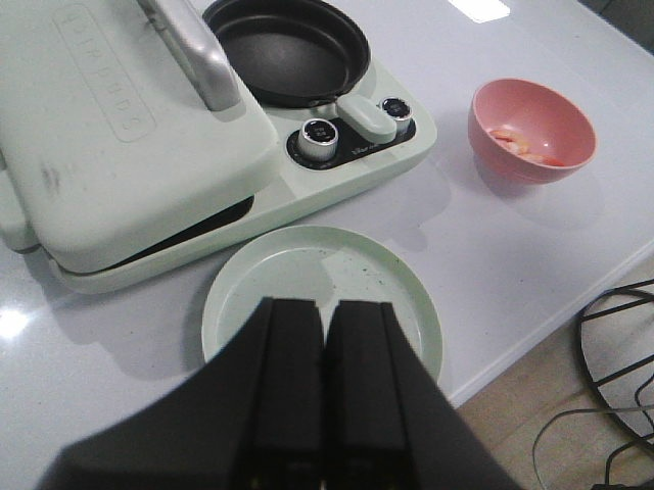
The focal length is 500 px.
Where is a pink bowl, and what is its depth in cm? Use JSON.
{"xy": [523, 107], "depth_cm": 57.4}
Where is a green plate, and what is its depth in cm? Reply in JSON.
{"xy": [323, 264], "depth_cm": 43.3}
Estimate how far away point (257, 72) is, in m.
0.487
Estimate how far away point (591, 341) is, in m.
1.355
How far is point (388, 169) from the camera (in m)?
0.451
